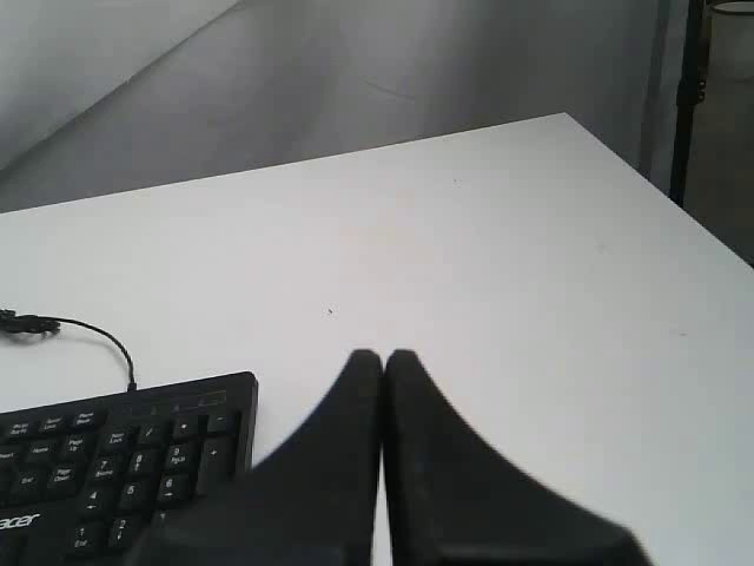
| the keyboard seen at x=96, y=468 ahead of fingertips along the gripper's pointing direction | 15.3 centimetres. |
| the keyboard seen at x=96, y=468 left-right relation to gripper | Left. |
